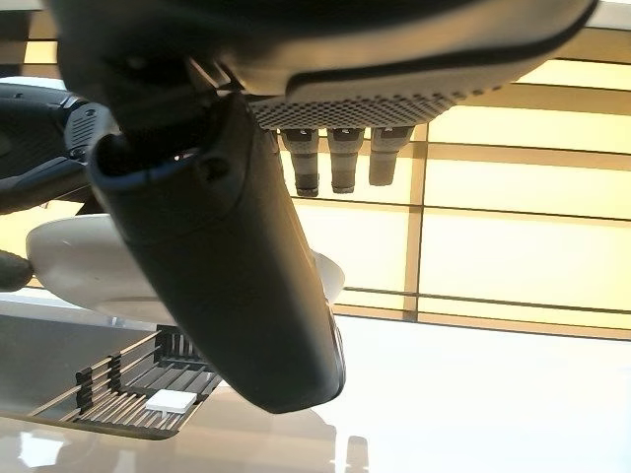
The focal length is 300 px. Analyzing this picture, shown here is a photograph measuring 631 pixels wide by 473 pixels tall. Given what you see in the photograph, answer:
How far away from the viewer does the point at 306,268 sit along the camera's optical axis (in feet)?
0.254

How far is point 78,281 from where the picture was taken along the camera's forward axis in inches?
9.62

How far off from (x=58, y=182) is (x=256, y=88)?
0.188 m

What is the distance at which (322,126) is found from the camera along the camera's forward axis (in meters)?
0.089

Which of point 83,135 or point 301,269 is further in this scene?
point 83,135

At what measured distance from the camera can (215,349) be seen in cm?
7.4

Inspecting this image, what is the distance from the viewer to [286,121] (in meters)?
0.084

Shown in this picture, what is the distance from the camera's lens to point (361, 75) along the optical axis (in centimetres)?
5.6

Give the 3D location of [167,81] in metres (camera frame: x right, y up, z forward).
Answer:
(-0.024, 0.027, 0.050)

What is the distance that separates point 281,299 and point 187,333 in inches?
0.97

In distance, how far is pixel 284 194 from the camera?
71 mm

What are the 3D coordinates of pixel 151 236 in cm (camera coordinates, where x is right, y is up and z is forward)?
(-3.1, 0.2, 5.6)

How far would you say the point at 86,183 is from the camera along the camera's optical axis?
0.622ft

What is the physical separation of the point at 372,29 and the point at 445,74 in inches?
0.77

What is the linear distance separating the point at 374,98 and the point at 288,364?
0.070m

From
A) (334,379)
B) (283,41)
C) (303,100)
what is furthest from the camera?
(334,379)

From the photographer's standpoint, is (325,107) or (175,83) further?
(325,107)

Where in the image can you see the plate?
(79, 272)
